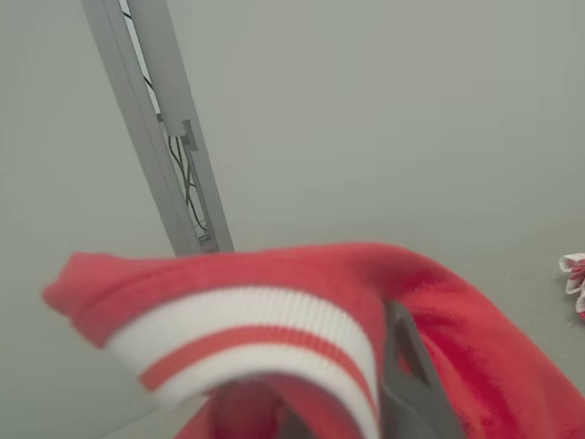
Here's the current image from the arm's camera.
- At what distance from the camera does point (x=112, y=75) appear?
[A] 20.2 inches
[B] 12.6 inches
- A
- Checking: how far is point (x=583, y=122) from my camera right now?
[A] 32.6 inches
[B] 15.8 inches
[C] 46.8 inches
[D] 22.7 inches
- A
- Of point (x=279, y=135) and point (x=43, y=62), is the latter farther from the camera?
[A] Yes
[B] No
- B
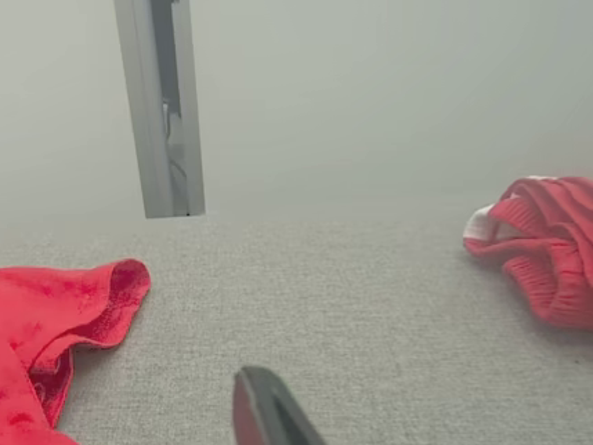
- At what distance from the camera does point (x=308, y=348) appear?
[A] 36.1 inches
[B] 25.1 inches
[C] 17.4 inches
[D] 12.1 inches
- D
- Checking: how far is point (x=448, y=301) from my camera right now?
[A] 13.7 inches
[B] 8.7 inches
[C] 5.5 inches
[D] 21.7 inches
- A
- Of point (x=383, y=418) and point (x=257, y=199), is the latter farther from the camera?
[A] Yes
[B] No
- A
